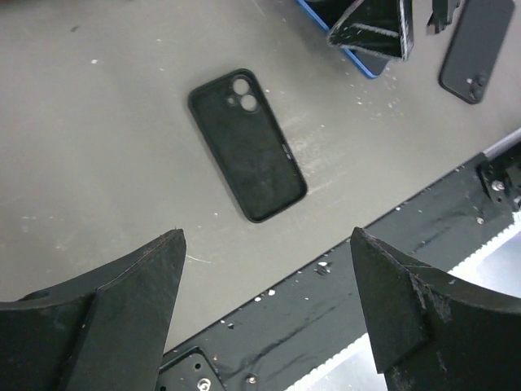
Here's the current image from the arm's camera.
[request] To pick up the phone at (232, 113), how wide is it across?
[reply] 7.7cm
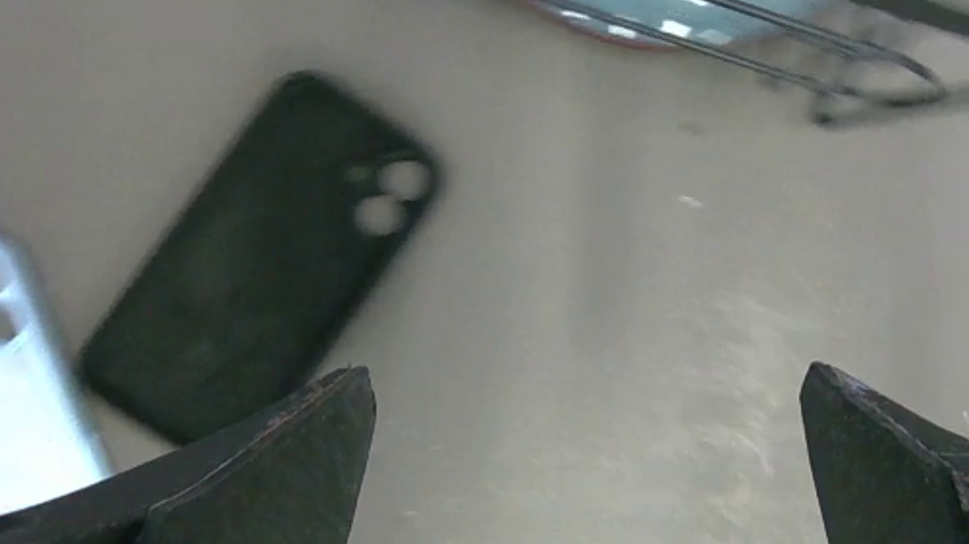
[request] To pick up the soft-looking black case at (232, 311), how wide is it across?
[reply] 7.4cm
